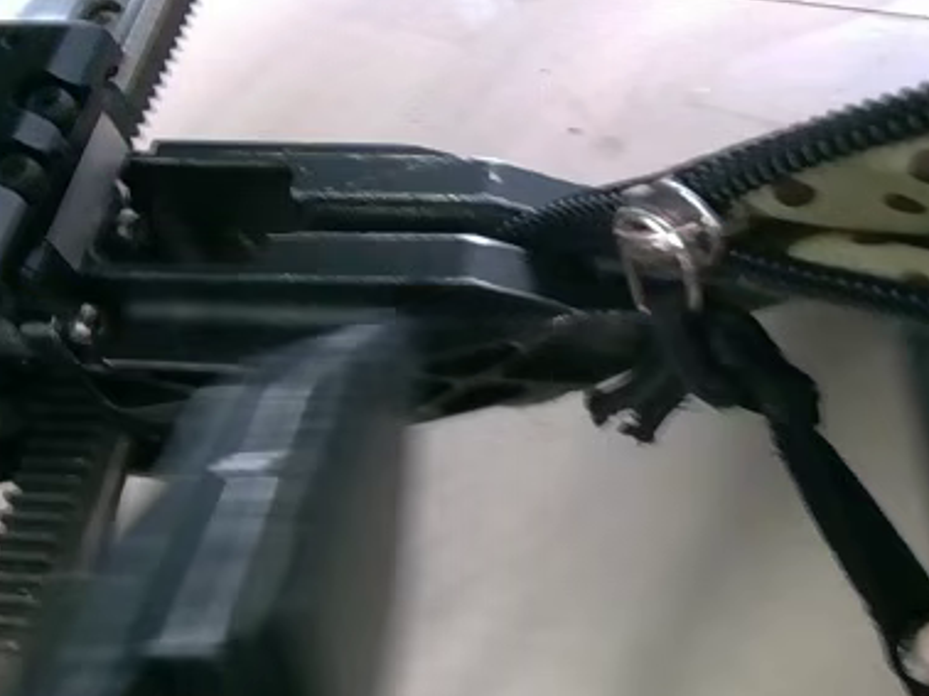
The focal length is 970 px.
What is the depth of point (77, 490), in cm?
11.5
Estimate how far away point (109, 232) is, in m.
0.119
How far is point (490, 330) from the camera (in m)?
0.105
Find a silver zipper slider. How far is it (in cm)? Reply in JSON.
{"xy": [669, 234], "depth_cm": 9.2}
